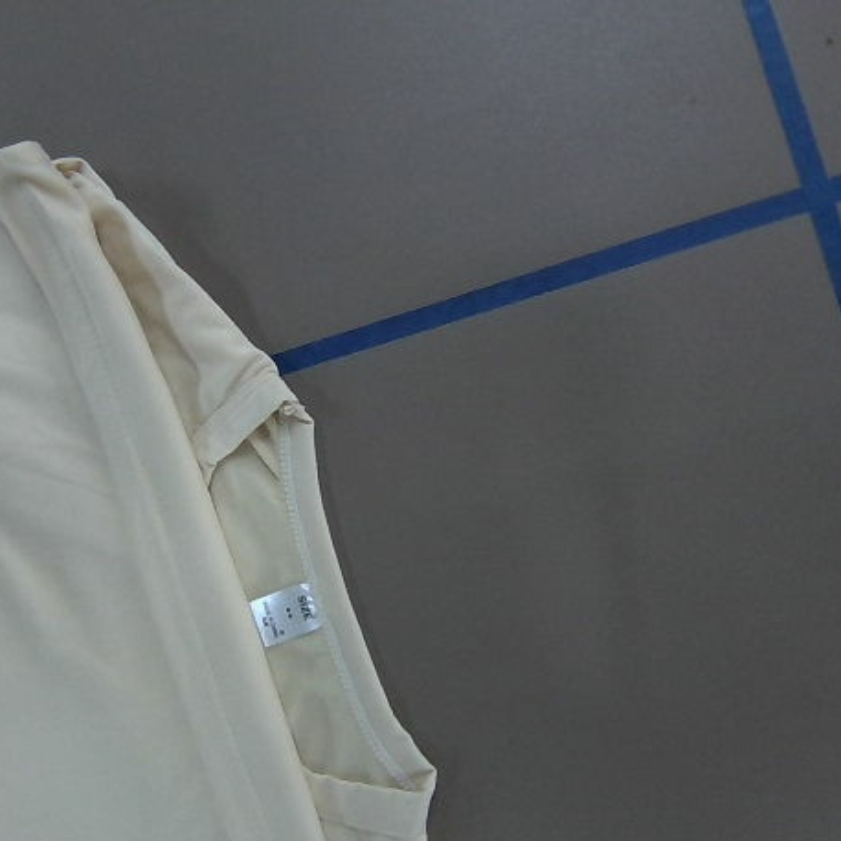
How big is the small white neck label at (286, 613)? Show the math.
Physical size ≈ 2.7 cm
Endpoints: (258, 625), (316, 602)
Size in the image = sqrt((316 - 258)^2 + (625 - 602)^2) = 62 px
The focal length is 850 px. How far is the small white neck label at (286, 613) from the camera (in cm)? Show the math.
Depth = focal length * physical size / size in the image = 850 * 2.7 / 62 = 37.0 cm
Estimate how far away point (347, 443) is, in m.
0.364
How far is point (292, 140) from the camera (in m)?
0.373
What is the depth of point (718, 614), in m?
0.333
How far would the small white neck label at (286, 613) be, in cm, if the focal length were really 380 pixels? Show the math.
Depth = focal length * physical size / size in the image = 380 * 2.7 / 62 = 16.5 cm
